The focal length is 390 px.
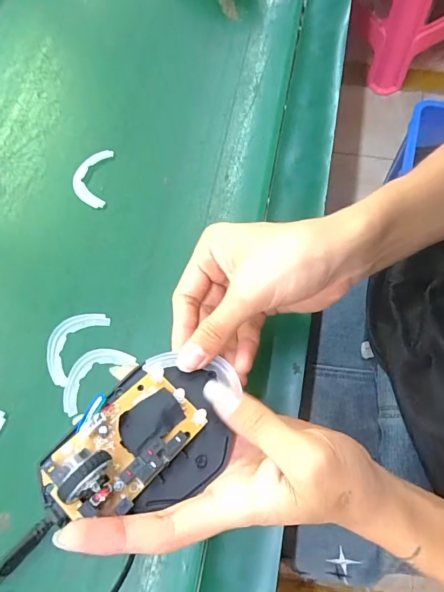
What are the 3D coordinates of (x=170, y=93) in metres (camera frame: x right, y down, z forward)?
(-0.053, -0.209, 0.412)

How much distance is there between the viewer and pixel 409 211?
0.256 metres

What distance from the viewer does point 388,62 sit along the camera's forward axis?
4.044 feet

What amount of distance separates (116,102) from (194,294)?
0.270 m

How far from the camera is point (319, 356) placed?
395mm

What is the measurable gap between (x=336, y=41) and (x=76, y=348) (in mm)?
402

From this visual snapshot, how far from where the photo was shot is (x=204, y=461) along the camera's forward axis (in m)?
0.217

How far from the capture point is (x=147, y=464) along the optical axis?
198mm

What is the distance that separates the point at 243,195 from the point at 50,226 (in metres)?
0.179

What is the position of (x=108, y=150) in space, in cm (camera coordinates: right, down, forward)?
(-11.0, -14.2, 39.1)

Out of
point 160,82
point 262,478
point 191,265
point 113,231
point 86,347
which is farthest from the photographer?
point 160,82

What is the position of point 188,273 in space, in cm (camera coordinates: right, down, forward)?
(-2.2, -1.4, 25.7)

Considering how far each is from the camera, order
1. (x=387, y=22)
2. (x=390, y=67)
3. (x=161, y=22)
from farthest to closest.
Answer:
(x=390, y=67)
(x=387, y=22)
(x=161, y=22)

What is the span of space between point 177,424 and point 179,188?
0.764 feet

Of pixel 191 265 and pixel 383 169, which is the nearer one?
pixel 191 265

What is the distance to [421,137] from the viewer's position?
0.929m

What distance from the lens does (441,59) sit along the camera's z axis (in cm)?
134.4

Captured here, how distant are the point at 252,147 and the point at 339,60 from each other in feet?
0.447

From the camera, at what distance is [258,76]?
1.386 feet

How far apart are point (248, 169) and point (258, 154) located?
1.9 centimetres

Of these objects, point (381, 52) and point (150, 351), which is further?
point (381, 52)

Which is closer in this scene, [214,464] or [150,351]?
[214,464]

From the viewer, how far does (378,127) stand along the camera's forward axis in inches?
52.18
